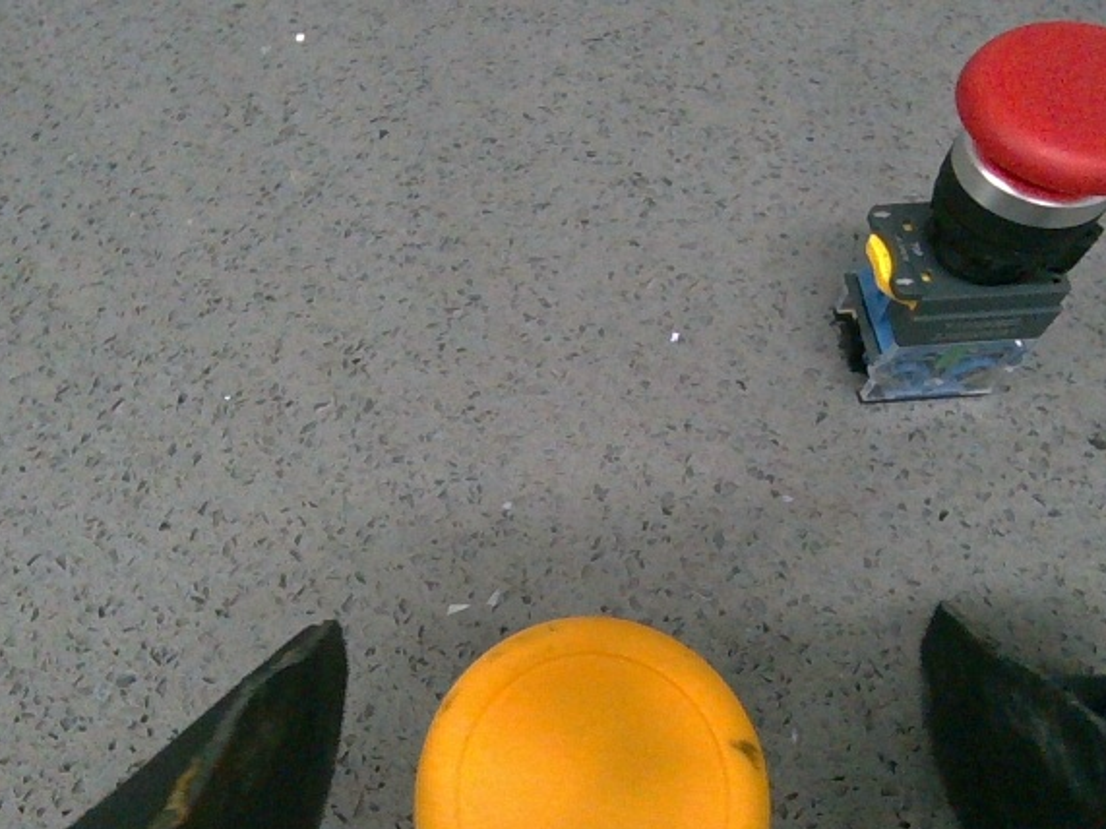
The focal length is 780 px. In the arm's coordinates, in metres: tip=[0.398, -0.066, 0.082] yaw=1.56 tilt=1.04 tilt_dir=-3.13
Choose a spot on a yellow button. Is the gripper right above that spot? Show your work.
Yellow button: pixel (593, 781)
Spot straight below the gripper: (616, 638)
Gap right in the picture ≈ -0.005 m
Gap up in the picture ≈ -0.020 m
Picture right, in the arm's axes = (cos(yaw), sin(yaw)) = (cos(1.56), sin(1.56)) = (0.011, 1.000)
Picture up, in the arm's axes = (-sin(yaw), cos(yaw)) = (-1.000, 0.011)
Move = gap right * picture right + gap up * picture up = -0.005 * (0.011, 1.000) + (-0.020) * (-1.000, 0.011) = (0.020, -0.005) m
Target = tip + move = (0.398, -0.066) + (0.020, -0.005) = (0.418, -0.071) m
Distance to move = sqrt(0.020^2 + (-0.005)^2) = 0.021 m
Lined up (within 0.02 m)? 0.021 >= 0.02, so no
